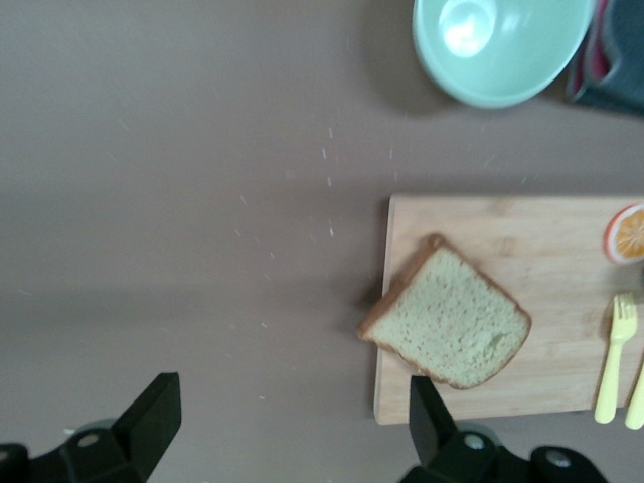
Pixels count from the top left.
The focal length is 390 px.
Q: Which way is the blue bowl at (x=493, y=52) from the hand, and how far along each of the hand's axes (cm)?
A: 14.2 cm right, 18.9 cm up and 15.4 cm forward.
Q: Lateral offset direction of the bread slice at (x=446, y=317) relative to the TCP: left or right?
A: For the bread slice at (x=446, y=317), it's right.
Q: Is the cutting board at (x=537, y=244) beyond where the jaws end up after a 10 cm advance along their pointing direction?
A: Yep
Q: Which way, up or down in the wrist camera picture, should the jaws move so they point straight at the cutting board at (x=537, y=244)?
A: Nudge it up.
Q: Measure the sideways offset of the yellow fork at (x=625, y=316) from the jaws. [cm]
A: 31.1 cm right, more or less.
Q: lateral offset of the cutting board at (x=537, y=244) from the gripper fingers (cm)?
A: It comes to 20.9 cm right.
